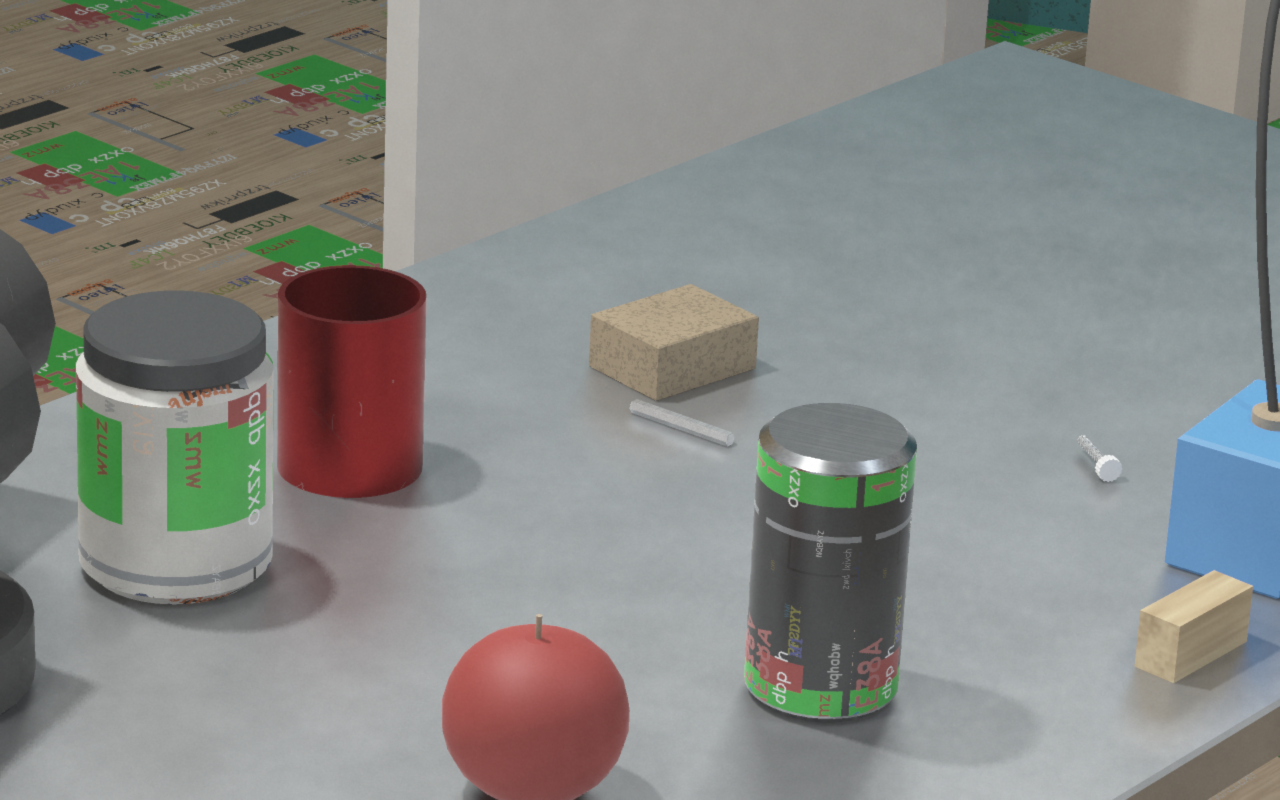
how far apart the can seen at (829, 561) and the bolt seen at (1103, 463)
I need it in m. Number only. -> 0.30
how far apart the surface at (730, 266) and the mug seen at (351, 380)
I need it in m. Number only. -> 0.35
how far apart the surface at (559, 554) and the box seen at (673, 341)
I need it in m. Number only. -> 0.19
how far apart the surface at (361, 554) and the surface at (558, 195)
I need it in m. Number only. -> 1.85
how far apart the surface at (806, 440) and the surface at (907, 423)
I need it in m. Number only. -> 0.32
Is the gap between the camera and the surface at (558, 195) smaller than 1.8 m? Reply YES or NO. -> NO
